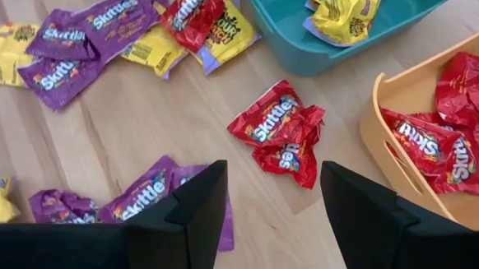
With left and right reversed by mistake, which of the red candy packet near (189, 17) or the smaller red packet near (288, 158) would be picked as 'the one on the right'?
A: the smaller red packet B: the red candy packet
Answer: B
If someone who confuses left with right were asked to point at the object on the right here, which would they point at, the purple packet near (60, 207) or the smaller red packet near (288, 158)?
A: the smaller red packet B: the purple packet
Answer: B
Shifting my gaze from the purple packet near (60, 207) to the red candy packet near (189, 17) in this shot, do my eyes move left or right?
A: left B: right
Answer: B
